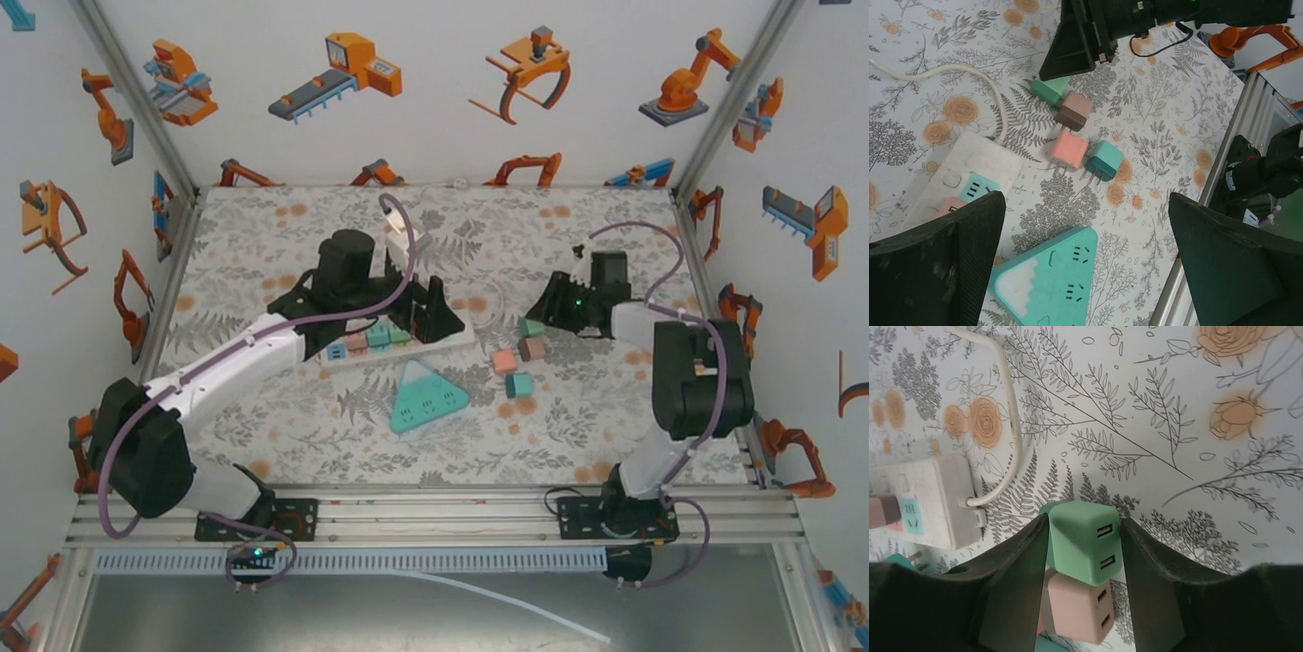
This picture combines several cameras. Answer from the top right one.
Does the extended centerline of the gripper come within 5 centimeters of the brown plug located at x=1074, y=110? Answer: No.
Distance of the brown plug located at x=1074, y=110 from the lens? A rough figure will do. Answer: 37 centimeters.
